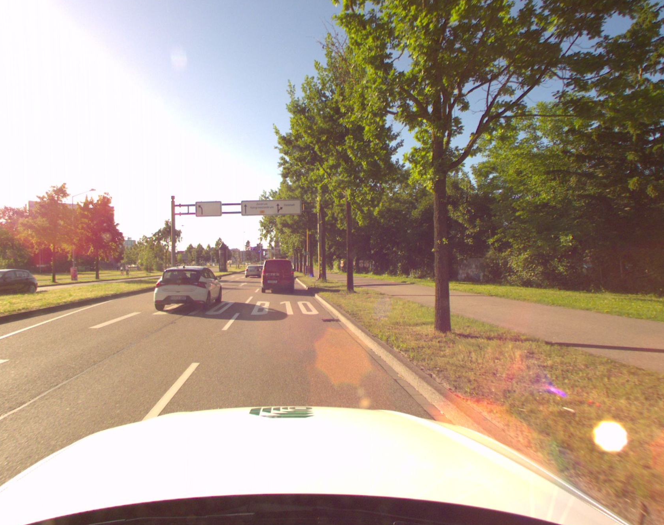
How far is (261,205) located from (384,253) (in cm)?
1584

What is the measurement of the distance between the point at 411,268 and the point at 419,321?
28.9 metres

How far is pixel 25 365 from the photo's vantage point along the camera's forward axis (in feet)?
16.9

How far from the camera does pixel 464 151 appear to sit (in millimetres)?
7801

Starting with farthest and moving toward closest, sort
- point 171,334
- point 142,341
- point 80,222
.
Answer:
1. point 80,222
2. point 171,334
3. point 142,341

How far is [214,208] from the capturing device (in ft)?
101

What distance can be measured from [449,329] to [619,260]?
622 inches

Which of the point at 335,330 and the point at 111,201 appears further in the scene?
the point at 111,201

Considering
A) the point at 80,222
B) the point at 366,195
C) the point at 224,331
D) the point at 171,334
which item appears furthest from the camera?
the point at 80,222

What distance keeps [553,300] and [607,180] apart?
949 cm

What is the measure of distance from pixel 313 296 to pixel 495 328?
979cm

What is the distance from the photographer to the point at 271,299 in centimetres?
1564

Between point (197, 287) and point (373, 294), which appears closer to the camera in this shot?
point (197, 287)

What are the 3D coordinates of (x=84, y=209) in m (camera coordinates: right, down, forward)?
(-30.81, -6.59, 43.57)

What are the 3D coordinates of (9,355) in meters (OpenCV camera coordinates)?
(-5.34, 1.51, 5.62)

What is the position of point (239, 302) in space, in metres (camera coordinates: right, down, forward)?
(-3.66, 1.52, 14.44)

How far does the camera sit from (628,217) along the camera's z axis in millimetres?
18876

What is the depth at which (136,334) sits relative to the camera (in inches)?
299

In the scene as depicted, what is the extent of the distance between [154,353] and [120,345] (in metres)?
0.99

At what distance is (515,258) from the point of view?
25.0 m

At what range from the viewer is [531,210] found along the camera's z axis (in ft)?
62.0

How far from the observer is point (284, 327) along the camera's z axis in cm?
892

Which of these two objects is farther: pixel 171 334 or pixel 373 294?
pixel 373 294
